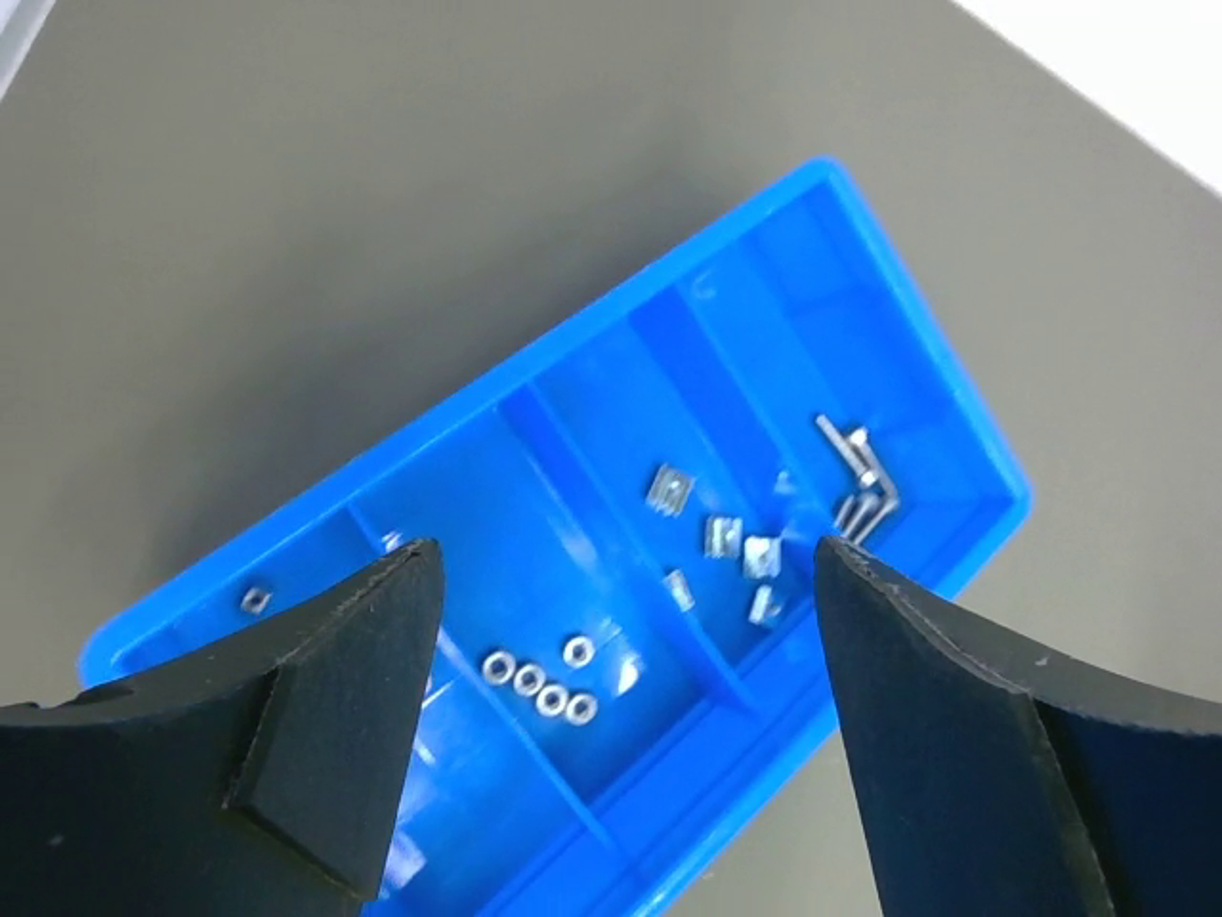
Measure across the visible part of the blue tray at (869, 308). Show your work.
Actual size ≈ 19.7 cm
Edges: (446, 400), (733, 837)
Apparent size = √((733 − 446)² + (837 − 400)²) = 523 px
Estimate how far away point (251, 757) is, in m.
0.076
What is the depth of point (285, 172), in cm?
32.7
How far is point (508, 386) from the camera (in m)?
0.269
